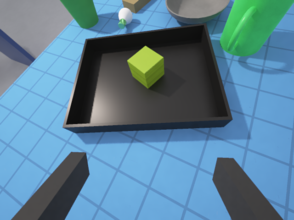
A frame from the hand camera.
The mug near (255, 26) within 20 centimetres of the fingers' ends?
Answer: No.
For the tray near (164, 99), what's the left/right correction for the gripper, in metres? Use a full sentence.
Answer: The lateral shift required before the jaws line up with the tray near (164, 99) is 0.024 metres right.
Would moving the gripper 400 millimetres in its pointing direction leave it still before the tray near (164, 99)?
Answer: No.
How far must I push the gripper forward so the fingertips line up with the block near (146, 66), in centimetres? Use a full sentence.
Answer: The forward offset of the block near (146, 66) from the gripper's fingertips along the gripper's pointing direction is 18.3 centimetres.
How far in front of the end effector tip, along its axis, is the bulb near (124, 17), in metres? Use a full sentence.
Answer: The axial distance from the jaws to the bulb near (124, 17) is 0.334 metres.
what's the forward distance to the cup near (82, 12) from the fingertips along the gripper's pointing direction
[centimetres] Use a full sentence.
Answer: Depth-wise, along the approach, the cup near (82, 12) lies in front of the fingers by 33.8 centimetres.
